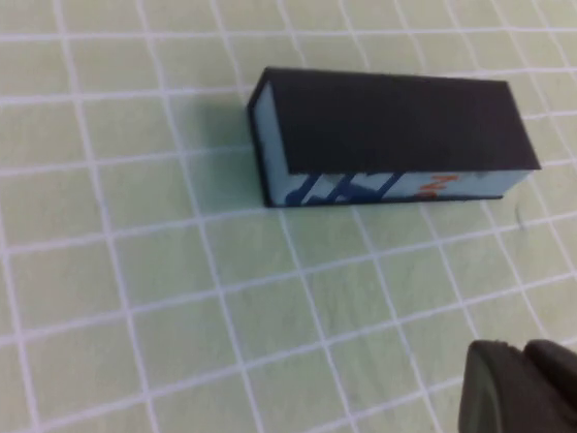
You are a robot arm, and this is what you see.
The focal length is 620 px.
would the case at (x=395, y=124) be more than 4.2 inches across no
